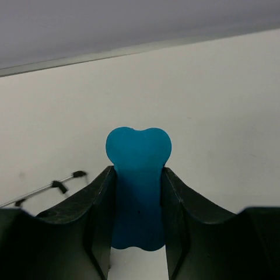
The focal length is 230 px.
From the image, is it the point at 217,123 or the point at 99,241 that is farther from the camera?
the point at 217,123

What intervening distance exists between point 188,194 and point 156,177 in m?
0.037

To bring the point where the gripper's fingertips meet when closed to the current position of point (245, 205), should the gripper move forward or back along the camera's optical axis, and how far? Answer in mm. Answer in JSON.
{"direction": "forward", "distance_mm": 197}

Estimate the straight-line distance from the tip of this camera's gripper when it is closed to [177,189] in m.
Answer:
0.052

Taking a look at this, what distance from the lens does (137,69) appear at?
19.23 inches

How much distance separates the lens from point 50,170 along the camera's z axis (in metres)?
0.458

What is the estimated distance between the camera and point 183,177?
38.5cm

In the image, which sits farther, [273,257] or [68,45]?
[68,45]

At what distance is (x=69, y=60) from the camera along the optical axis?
0.555 m

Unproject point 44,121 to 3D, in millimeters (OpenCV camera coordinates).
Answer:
(-212, -41, 505)

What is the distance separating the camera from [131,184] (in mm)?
130

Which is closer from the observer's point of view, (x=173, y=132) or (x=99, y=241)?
(x=99, y=241)

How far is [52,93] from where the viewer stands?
528 mm

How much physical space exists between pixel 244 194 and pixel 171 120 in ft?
0.572

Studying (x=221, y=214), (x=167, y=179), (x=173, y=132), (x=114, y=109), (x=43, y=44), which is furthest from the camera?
(x=43, y=44)

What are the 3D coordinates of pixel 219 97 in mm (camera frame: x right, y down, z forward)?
(144, -77, 418)

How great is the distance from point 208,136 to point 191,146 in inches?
1.36

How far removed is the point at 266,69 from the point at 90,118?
34.9cm

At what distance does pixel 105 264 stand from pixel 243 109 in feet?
1.205

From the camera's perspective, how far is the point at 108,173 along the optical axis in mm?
128

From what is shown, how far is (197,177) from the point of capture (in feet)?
1.243

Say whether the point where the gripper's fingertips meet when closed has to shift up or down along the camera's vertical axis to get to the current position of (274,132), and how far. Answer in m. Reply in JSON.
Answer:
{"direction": "up", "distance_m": 0.031}

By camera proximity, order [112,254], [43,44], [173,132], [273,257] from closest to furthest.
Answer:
[273,257] < [112,254] < [173,132] < [43,44]

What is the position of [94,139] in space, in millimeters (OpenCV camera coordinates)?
(-90, -1, 455)

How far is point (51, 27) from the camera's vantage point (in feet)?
1.594

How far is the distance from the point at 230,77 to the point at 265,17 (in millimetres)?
157

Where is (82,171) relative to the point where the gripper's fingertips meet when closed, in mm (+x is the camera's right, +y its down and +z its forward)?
(-104, 42, 283)
